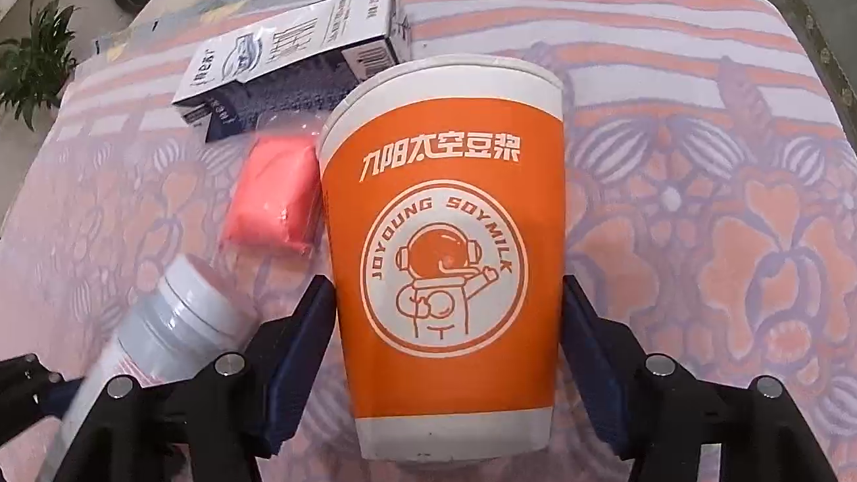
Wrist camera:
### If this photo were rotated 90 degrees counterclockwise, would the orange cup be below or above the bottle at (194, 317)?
above

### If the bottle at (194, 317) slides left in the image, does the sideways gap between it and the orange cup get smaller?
no

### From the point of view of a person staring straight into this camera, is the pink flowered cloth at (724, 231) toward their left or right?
left

